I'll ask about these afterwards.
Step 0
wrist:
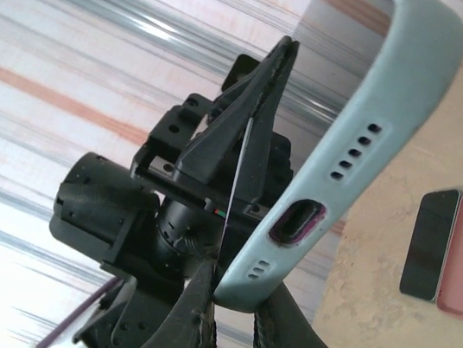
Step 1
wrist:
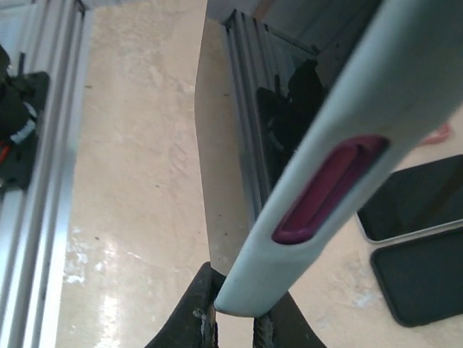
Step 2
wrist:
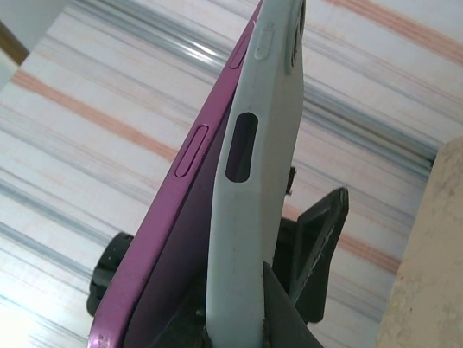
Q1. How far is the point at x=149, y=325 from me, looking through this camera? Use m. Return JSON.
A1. {"result_m": 0.089}

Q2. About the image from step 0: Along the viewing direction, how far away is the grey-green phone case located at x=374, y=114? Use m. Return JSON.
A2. {"result_m": 0.048}

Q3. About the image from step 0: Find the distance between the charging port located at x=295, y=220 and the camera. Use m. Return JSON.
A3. {"result_m": 0.063}

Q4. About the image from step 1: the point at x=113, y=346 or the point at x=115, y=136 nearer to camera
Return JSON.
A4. {"result": "point at x=113, y=346"}

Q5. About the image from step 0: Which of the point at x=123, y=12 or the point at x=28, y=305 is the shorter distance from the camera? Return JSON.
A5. {"result": "point at x=28, y=305"}

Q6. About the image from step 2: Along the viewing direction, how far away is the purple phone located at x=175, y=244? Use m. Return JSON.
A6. {"result_m": 0.095}

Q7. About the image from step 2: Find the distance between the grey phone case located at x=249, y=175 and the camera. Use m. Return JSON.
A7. {"result_m": 0.083}

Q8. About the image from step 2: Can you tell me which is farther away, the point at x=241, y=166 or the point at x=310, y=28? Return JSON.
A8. {"result": "point at x=310, y=28"}

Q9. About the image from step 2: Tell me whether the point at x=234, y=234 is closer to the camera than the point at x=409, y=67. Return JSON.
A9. {"result": true}

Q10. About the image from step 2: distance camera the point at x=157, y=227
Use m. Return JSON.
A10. {"result_m": 0.094}

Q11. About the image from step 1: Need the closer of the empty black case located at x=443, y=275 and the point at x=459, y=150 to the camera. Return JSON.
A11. {"result": "empty black case located at x=443, y=275"}

